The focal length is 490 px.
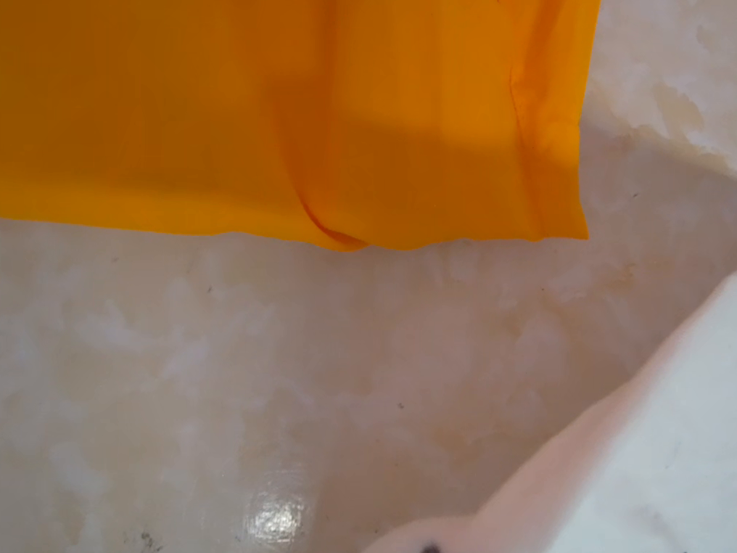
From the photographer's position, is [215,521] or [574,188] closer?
[574,188]

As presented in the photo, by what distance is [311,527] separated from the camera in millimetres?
223

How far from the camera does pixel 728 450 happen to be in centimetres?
20.5

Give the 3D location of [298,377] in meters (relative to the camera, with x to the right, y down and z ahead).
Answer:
(-0.028, 0.041, 0.215)

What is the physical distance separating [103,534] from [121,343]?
0.078 meters

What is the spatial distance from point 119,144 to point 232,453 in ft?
0.402

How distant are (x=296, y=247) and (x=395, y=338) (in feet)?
0.179

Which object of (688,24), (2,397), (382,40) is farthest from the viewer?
(2,397)

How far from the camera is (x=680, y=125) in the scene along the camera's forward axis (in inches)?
7.83

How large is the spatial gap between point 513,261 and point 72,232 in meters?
0.174

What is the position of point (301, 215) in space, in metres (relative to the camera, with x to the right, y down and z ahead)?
(-0.021, -0.019, 0.173)

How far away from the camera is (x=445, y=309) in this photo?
0.691 feet

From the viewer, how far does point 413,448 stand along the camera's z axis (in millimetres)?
218

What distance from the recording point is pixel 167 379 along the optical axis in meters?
0.216

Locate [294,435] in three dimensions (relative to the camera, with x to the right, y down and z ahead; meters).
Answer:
(-0.030, 0.065, 0.218)

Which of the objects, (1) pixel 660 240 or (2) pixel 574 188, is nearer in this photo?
(2) pixel 574 188

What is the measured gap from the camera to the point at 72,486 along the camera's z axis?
22.2cm

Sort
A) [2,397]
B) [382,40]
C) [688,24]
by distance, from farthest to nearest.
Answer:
[2,397], [688,24], [382,40]

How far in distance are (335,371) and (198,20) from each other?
12.8 centimetres

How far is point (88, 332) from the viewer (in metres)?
0.214

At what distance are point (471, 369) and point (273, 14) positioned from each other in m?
0.146

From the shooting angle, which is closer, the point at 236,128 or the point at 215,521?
the point at 236,128

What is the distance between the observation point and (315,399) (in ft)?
0.709
